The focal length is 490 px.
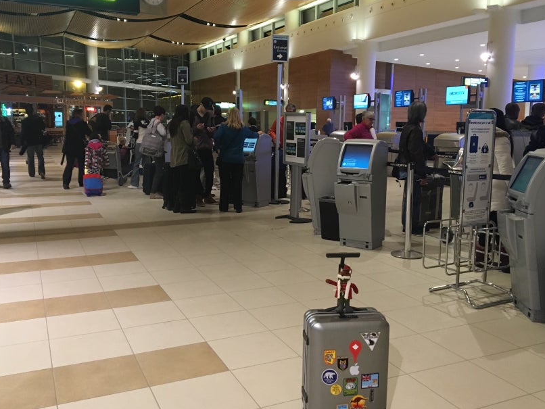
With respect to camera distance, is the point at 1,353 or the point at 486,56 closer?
the point at 1,353

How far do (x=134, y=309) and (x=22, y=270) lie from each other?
66.4 inches

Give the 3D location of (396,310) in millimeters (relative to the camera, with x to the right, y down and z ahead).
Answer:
(935, 799, 3640)

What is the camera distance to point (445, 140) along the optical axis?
9221 mm

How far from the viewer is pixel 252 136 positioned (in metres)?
8.01

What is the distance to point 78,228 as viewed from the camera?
652cm

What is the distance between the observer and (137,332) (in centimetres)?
327

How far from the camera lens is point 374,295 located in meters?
3.96

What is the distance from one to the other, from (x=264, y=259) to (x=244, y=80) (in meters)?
21.3

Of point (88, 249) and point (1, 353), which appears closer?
point (1, 353)

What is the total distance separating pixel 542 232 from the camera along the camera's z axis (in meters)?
3.31

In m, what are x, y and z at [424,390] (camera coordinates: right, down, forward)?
(0.79, 0.97, 2.52)

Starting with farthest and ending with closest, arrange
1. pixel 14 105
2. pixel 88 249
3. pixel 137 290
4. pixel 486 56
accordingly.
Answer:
1. pixel 14 105
2. pixel 486 56
3. pixel 88 249
4. pixel 137 290

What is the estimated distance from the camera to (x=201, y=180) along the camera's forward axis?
29.6 feet

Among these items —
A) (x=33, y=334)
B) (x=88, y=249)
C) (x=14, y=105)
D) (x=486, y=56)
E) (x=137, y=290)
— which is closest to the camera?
(x=33, y=334)

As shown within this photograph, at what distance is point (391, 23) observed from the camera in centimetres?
1492

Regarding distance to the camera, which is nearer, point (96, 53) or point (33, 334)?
point (33, 334)

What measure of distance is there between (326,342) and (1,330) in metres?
2.37

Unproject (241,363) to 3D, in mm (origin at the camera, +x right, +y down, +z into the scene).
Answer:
(-178, 909, 2810)

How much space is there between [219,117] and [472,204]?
5859 mm

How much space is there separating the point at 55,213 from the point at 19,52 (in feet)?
71.3

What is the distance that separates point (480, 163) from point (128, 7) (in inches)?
186

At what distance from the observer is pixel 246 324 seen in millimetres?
3366
